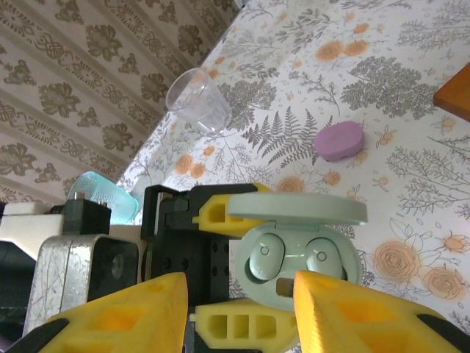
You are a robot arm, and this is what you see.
Question: In the camera's frame, with x right, y down, z forward, what is the (x, y, z) position of the lid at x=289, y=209 in metres?
Answer: (0.019, 0.012, 0.106)

